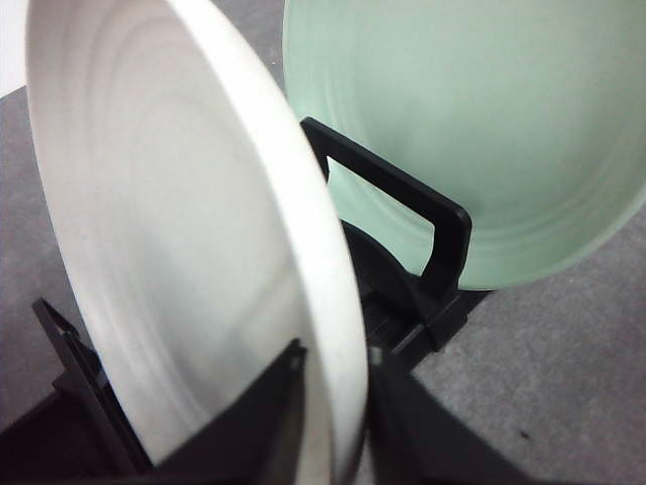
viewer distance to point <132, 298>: 23.7 cm.
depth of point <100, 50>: 17.1 cm.
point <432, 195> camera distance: 19.2 cm.
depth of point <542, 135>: 19.7 cm.
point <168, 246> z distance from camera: 19.1 cm.
